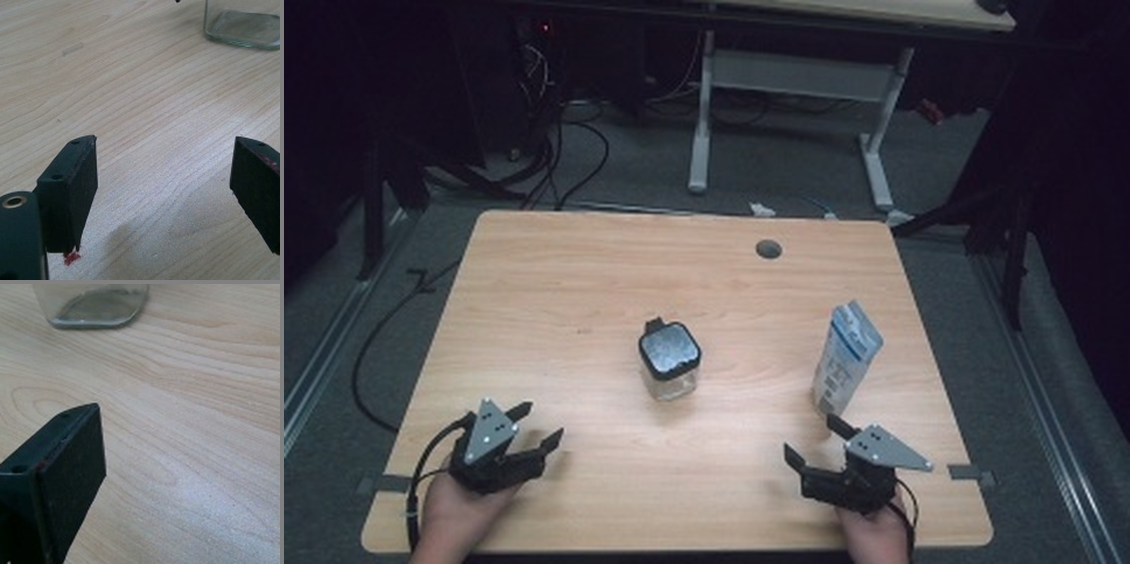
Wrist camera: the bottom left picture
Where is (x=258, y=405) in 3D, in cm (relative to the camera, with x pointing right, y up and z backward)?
(6.3, 1.0, -17.2)

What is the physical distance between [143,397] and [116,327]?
0.291ft

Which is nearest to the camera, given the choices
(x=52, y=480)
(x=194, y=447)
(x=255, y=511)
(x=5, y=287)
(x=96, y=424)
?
(x=52, y=480)

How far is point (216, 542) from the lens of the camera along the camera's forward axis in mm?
126

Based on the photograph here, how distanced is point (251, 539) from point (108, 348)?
0.527 feet

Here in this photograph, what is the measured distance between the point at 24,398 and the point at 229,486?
13.3 centimetres

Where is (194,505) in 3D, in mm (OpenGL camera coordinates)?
(23, -33, -139)

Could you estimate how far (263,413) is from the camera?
167mm

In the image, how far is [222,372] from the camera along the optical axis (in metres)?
0.20

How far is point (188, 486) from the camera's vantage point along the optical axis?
0.15m

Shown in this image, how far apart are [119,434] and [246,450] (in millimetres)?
64

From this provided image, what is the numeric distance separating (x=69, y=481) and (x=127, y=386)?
0.427 feet

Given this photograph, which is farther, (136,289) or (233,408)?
(136,289)

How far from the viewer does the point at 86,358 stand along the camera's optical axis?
23.3 cm

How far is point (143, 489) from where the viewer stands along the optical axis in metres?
0.15

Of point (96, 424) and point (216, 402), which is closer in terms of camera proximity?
point (96, 424)

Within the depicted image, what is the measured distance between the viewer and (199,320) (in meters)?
0.25

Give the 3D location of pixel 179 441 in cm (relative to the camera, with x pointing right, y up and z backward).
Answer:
(1.9, -0.8, -16.6)

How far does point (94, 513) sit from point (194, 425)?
63 mm

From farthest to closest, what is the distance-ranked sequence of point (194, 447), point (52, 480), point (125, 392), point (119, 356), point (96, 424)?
point (119, 356) → point (125, 392) → point (194, 447) → point (96, 424) → point (52, 480)

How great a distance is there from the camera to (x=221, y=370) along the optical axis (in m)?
0.20

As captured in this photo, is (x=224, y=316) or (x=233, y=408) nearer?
(x=233, y=408)

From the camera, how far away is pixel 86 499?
90mm
